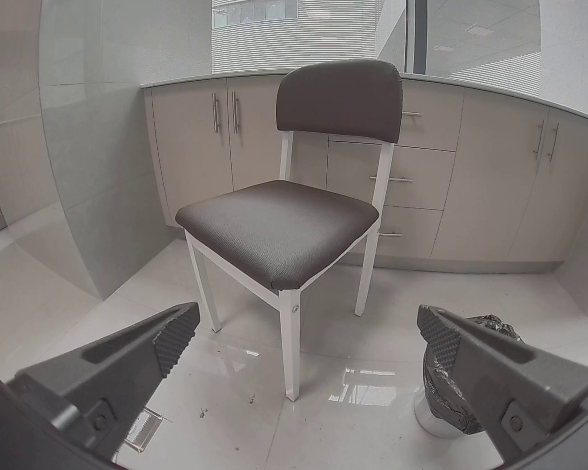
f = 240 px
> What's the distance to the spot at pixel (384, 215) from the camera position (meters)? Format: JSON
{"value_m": 0.843}
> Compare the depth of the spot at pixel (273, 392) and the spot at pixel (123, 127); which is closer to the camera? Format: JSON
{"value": "spot at pixel (273, 392)"}
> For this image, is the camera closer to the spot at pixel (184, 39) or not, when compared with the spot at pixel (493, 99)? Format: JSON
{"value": false}
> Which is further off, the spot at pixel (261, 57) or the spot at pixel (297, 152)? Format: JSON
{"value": "spot at pixel (261, 57)"}
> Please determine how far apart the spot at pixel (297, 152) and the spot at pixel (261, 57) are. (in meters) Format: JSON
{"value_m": 0.796}
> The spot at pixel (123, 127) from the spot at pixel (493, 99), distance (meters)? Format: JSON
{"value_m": 1.363}
